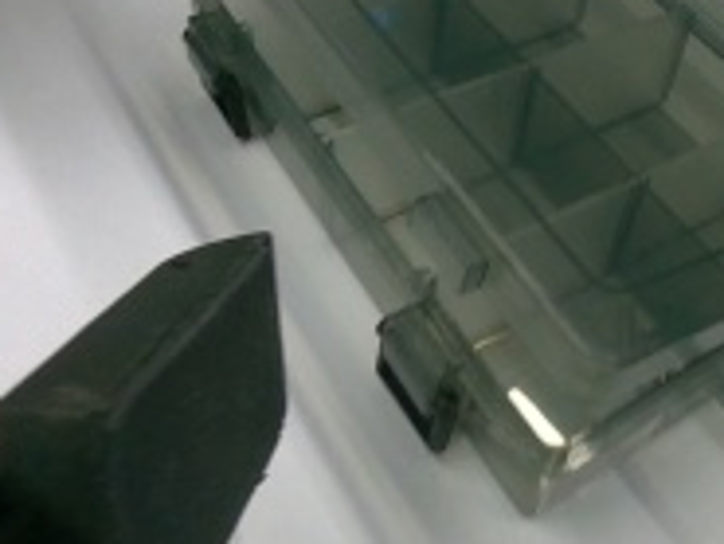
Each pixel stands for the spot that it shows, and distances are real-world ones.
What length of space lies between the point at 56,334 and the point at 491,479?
11.5cm

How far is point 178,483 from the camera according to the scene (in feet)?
0.25

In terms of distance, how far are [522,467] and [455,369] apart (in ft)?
0.08

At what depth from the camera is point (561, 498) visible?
198 mm

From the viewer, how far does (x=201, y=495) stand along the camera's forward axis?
82mm

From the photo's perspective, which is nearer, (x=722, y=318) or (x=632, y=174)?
(x=722, y=318)

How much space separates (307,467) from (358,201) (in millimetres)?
64

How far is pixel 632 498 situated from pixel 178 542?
151 millimetres

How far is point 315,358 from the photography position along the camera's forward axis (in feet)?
0.74

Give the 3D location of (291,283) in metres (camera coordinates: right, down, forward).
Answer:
(-0.018, 0.003, 0.241)

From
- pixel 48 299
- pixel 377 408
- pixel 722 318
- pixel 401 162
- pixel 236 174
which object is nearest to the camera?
pixel 722 318

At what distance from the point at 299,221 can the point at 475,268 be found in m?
0.09

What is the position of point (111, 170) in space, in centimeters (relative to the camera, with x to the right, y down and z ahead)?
(-7.1, -3.0, 26.7)

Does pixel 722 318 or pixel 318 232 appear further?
pixel 318 232

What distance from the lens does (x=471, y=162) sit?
0.619 ft

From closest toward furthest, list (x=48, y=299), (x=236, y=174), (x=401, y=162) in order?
(x=401, y=162) < (x=48, y=299) < (x=236, y=174)

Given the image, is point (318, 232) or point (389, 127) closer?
point (389, 127)

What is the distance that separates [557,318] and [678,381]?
33 mm

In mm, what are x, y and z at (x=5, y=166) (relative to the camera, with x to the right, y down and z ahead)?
(-99, -31, 268)

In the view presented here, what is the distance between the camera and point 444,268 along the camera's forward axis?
0.639 ft

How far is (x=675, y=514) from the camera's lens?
198 mm

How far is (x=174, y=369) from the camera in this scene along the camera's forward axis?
0.08 m

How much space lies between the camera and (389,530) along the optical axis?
20.0 centimetres
